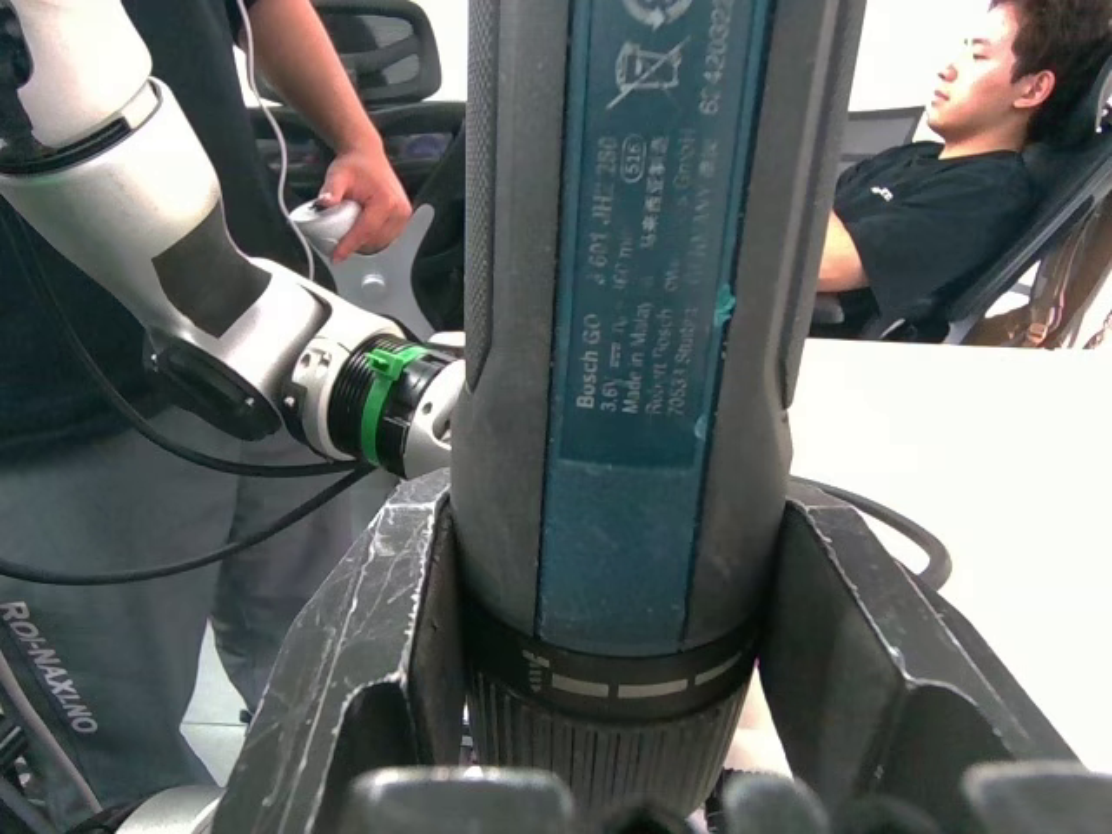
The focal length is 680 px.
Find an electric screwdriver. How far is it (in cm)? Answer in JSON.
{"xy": [654, 138], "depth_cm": 5.6}
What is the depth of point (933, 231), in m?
1.028
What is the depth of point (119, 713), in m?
0.560
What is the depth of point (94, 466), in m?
0.491
